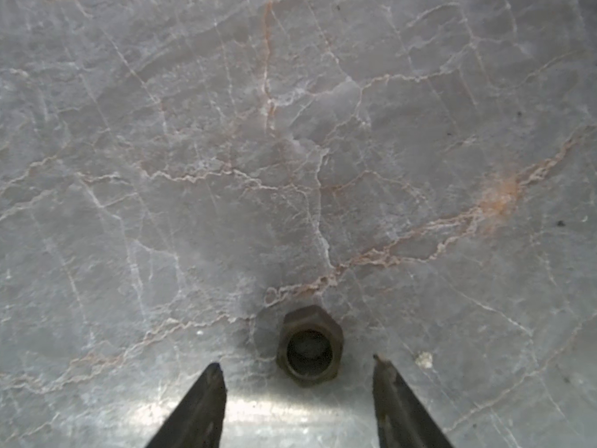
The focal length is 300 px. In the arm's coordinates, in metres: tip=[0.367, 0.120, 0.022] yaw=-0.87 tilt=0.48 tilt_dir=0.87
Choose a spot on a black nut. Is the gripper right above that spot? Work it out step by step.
Black nut: pixel (311, 333)
Where the gripper would land: (294, 376)
Error right in the image ~ 0.005 m
Error up in the image ~ 0.011 m
Image right, in the arm's axes = (cos(yaw), sin(yaw)) = (cos(-0.87), sin(-0.87)) = (0.645, -0.764)
Image up, in the arm's axes = (-sin(yaw), cos(yaw)) = (0.764, 0.645)
Move = error right * image right + error up * image up = 0.005 * (0.645, -0.764) + 0.011 * (0.764, 0.645) = (0.012, 0.003) m
Goal = tip + move = (0.367, 0.120) + (0.012, 0.003) = (0.379, 0.123) m
Length of the move = sqrt(0.012**2 + 0.003**2) = 0.012 m
Lined up (within 0.02 m)? 0.012 < 0.02, so yes
